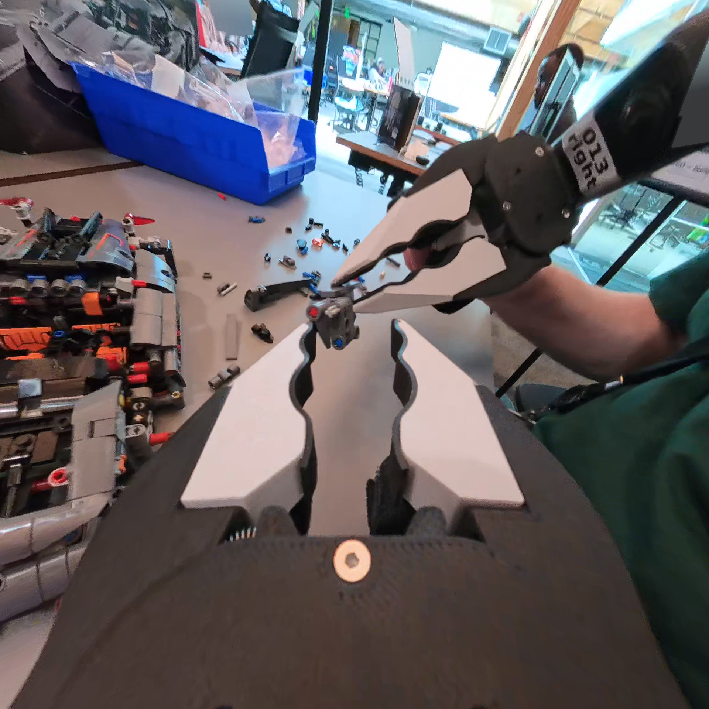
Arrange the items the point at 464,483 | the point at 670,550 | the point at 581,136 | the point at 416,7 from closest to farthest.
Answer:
the point at 464,483, the point at 670,550, the point at 581,136, the point at 416,7

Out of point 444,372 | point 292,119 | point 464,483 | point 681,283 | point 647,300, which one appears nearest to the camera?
point 464,483

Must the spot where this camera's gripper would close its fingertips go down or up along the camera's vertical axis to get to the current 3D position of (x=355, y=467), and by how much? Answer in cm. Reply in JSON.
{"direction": "down", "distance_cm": 9.2}

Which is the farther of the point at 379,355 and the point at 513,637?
the point at 379,355

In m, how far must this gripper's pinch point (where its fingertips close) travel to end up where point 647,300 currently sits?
0.349

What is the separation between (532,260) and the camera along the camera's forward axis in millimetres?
188

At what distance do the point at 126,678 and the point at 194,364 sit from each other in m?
0.214

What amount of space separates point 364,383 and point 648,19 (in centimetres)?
617.0

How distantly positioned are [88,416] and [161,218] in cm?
33.0

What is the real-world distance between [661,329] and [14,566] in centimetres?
48.9

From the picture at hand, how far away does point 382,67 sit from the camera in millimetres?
4973

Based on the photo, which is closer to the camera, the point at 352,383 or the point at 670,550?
the point at 670,550

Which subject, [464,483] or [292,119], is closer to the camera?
[464,483]

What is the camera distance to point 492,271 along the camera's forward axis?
0.182m

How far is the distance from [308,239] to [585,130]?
33.5 cm

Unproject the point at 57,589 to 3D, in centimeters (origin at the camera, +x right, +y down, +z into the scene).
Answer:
(-11.2, 8.9, 11.3)

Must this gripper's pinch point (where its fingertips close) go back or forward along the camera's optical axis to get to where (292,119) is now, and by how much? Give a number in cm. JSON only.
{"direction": "forward", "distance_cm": 36.3}

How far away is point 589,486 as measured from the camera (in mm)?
184

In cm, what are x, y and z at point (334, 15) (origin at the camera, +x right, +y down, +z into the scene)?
(-32.9, -554.5, 486.3)

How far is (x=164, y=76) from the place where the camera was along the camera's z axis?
1.332 ft

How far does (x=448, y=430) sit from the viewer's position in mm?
78

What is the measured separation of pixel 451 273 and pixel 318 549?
163mm

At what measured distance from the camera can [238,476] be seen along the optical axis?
0.067 meters

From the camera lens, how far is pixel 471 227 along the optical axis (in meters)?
0.197

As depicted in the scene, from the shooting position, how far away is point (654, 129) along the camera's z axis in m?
0.127

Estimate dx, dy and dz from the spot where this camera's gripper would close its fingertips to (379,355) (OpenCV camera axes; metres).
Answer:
(0.024, 0.016, 0.137)

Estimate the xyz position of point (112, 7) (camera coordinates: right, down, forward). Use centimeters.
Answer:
(-34.9, -49.9, 42.8)
